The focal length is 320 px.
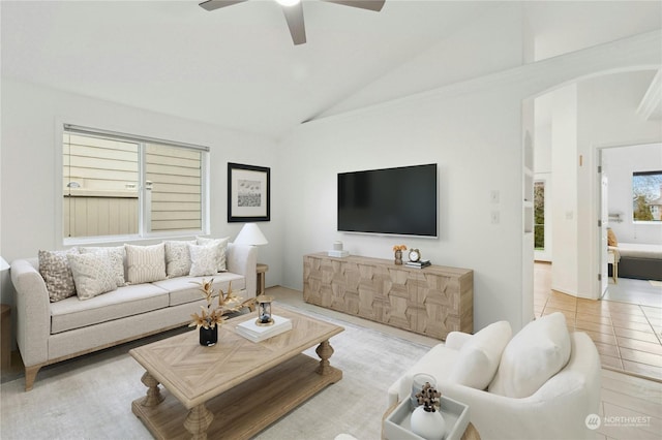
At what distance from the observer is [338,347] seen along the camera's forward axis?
2943 millimetres

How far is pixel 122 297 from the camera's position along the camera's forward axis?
279 centimetres

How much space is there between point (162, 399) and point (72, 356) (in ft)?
3.44

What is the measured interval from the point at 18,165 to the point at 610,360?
18.0ft

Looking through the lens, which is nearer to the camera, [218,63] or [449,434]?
[449,434]

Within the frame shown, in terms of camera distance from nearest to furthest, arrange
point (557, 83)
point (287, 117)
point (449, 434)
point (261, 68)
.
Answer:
point (449, 434)
point (557, 83)
point (261, 68)
point (287, 117)

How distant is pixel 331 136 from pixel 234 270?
2.29 m

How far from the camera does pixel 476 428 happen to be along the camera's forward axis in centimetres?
125

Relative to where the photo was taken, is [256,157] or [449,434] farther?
[256,157]

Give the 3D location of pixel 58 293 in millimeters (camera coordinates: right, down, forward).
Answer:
(-2323, 630, 2693)

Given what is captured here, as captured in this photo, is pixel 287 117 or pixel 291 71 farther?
pixel 287 117

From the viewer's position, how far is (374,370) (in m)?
2.54

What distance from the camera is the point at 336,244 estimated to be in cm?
417

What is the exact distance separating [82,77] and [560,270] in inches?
256

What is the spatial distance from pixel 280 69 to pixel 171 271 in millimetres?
2598

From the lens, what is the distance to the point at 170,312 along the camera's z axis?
3053 mm

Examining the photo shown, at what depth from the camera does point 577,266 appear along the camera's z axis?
15.0 feet

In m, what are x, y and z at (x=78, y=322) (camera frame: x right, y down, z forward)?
(-2.01, 0.82, 2.52)

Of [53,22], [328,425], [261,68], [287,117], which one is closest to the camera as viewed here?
[328,425]

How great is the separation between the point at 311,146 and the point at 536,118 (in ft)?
16.0

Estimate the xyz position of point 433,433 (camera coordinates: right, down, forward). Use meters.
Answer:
(0.34, 0.72, 1.06)

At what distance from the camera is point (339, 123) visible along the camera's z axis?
448 centimetres

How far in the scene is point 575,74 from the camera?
275 cm
